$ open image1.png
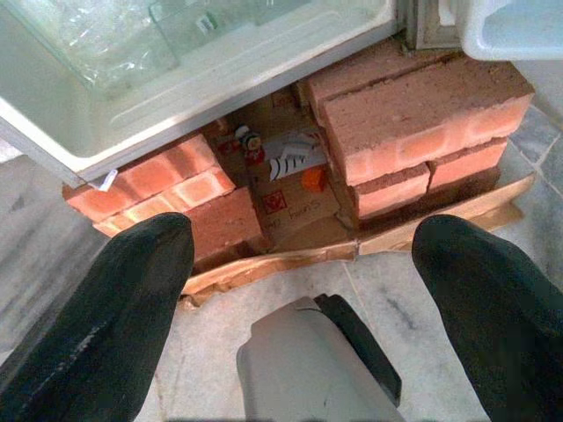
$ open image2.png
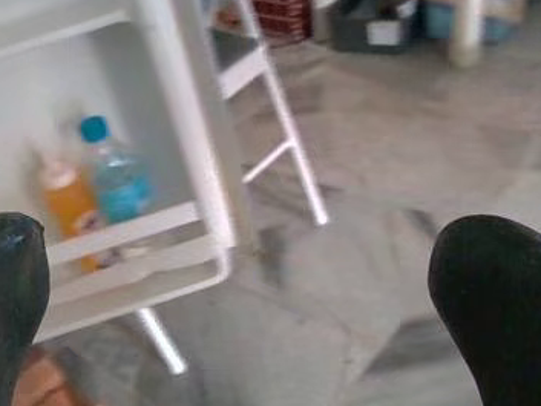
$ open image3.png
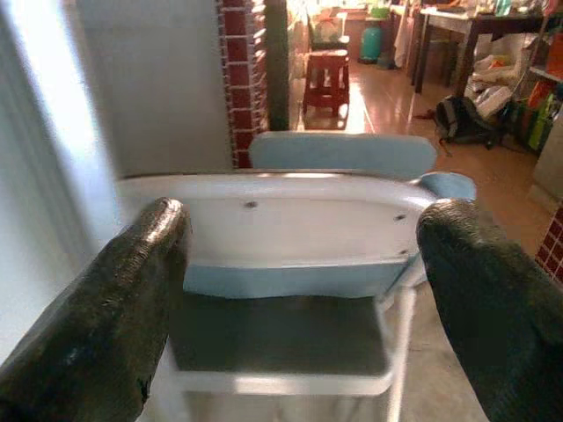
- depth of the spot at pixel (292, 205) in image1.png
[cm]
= 58.0
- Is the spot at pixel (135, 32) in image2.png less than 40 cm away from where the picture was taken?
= No
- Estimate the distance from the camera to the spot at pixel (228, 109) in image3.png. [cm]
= 84.9
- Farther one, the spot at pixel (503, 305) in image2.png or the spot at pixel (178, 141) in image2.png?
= spot at pixel (178, 141) in image2.png
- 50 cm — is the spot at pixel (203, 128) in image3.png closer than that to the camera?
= No
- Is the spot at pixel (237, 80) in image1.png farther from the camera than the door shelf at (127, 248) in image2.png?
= No
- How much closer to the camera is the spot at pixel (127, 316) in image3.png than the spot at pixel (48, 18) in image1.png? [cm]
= 31.5
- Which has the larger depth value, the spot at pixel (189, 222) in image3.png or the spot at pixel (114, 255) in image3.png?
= spot at pixel (189, 222) in image3.png
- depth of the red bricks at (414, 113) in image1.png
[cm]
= 37.5
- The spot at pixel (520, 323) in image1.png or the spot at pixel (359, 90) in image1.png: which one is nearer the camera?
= spot at pixel (520, 323) in image1.png
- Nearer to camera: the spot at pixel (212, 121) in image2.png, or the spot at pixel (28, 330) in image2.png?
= spot at pixel (28, 330) in image2.png
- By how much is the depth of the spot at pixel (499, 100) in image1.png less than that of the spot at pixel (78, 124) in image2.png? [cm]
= 25.6
